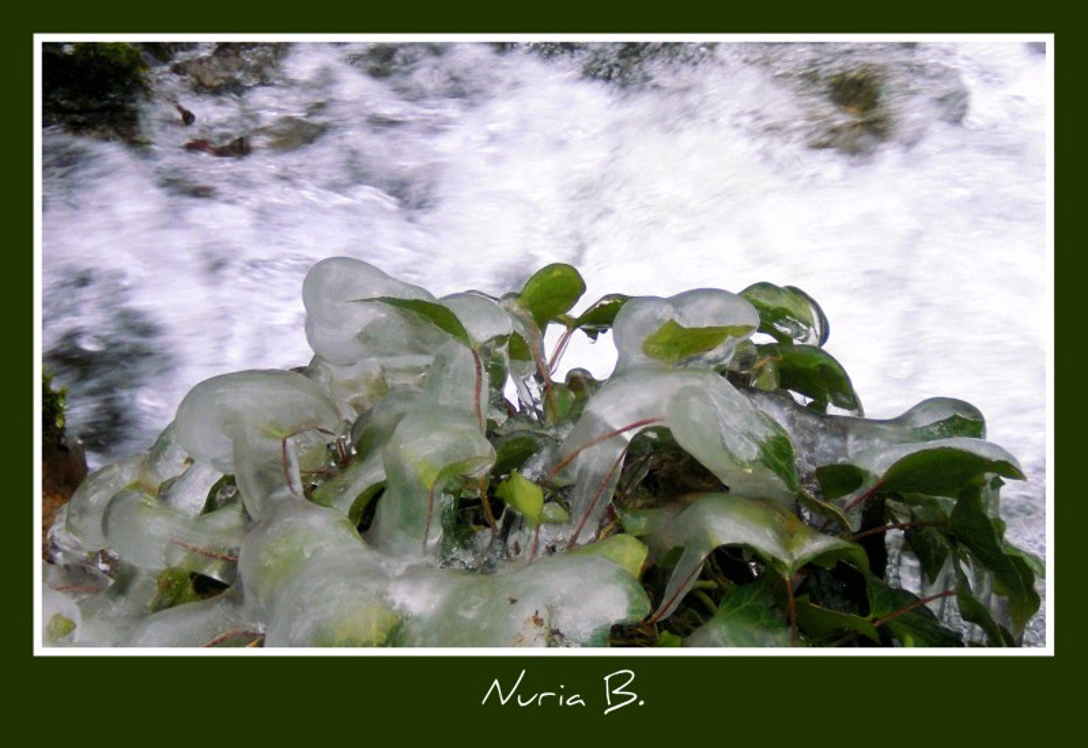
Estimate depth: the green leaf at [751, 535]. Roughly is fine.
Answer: 590 mm
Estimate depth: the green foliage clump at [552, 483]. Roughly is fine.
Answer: 635 mm
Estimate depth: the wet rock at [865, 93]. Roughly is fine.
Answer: 1586 mm
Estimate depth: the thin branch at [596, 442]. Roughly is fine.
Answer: 618 mm
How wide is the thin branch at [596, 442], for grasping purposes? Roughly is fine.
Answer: 2 mm
